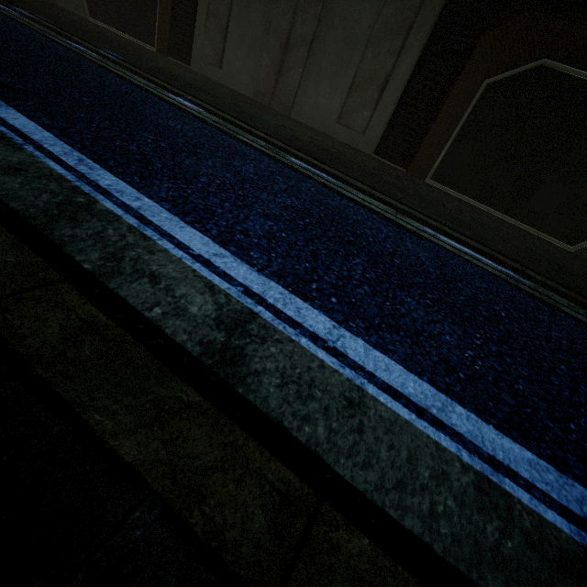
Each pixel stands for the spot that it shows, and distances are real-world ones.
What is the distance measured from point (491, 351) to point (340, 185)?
3229mm

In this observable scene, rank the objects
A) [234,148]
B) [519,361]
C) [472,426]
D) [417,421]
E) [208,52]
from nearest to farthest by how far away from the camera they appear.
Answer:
1. [417,421]
2. [472,426]
3. [519,361]
4. [234,148]
5. [208,52]

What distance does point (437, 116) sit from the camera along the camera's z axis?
7.94 m

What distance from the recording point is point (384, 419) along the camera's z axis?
1221mm

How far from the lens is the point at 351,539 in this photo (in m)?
0.82

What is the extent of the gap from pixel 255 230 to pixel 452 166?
8.27 meters

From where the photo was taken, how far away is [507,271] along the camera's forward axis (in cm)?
390

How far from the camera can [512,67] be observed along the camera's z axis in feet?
22.8

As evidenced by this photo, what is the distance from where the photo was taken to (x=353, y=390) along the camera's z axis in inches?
50.7

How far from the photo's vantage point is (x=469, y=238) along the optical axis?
4.55 m

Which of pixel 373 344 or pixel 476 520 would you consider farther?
pixel 373 344

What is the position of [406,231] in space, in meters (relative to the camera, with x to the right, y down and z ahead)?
(1.42, -0.78, 3.69)

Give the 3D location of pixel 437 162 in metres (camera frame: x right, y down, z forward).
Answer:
(4.08, -3.69, 8.30)

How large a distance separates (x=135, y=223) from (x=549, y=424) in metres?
2.57

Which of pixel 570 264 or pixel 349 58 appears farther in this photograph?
pixel 349 58

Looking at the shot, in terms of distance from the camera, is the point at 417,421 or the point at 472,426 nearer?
the point at 417,421

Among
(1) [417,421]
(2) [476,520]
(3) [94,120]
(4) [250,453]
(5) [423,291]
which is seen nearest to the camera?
(4) [250,453]

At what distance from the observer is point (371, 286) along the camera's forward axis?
2.14 meters

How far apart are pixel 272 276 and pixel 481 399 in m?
1.32

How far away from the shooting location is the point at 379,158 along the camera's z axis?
9.02m

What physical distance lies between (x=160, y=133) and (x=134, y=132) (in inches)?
13.7

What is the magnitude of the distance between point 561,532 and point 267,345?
4.32 ft

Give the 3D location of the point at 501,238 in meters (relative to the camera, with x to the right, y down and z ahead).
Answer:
(3.83, -1.01, 5.41)
